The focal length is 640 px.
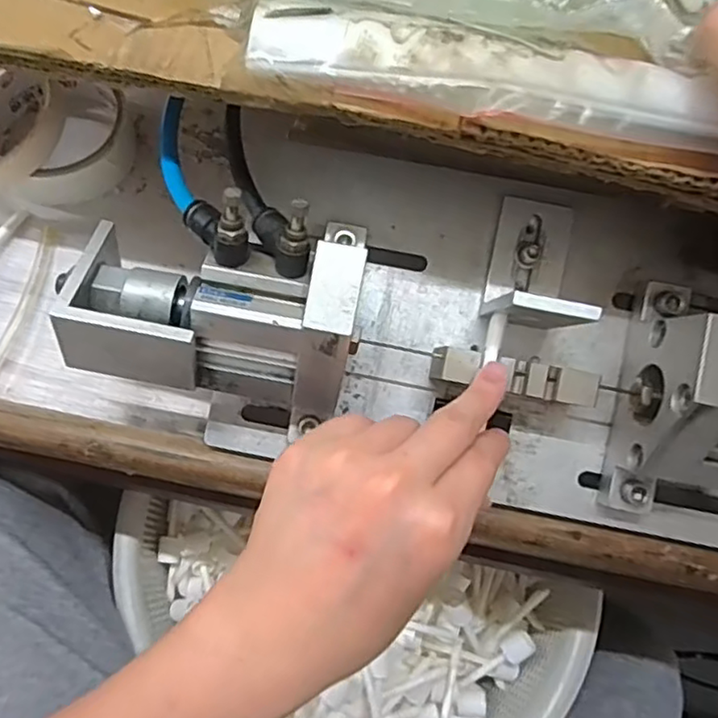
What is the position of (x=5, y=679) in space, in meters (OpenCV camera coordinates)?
(-0.197, 0.178, 0.343)

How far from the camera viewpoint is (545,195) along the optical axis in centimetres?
32.3

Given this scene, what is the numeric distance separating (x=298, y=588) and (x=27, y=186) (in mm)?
272

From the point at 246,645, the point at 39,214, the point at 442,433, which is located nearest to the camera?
the point at 246,645

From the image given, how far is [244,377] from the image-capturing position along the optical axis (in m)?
0.284

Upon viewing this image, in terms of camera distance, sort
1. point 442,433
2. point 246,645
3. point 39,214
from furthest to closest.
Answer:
point 39,214
point 442,433
point 246,645

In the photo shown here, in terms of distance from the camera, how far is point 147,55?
0.245m

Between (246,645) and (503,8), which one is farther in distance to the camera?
(503,8)

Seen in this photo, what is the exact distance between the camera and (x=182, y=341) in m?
0.259

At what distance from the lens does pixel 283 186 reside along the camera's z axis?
1.044ft

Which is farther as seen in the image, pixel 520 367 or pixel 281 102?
pixel 520 367

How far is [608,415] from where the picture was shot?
1.087 ft

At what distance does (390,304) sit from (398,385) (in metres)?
0.041

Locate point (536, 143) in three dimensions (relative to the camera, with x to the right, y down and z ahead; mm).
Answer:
(64, -80, 244)

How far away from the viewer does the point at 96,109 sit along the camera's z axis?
40.5 cm

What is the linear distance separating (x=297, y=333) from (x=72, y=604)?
10.11 inches

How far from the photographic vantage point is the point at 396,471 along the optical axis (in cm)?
21.9

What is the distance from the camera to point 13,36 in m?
0.244

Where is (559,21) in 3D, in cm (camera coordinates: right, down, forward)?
(7.7, -13.2, 25.9)

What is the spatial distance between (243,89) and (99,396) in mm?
184

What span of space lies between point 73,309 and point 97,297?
21 millimetres

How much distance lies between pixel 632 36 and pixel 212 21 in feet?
0.538

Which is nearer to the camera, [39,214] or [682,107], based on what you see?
[682,107]
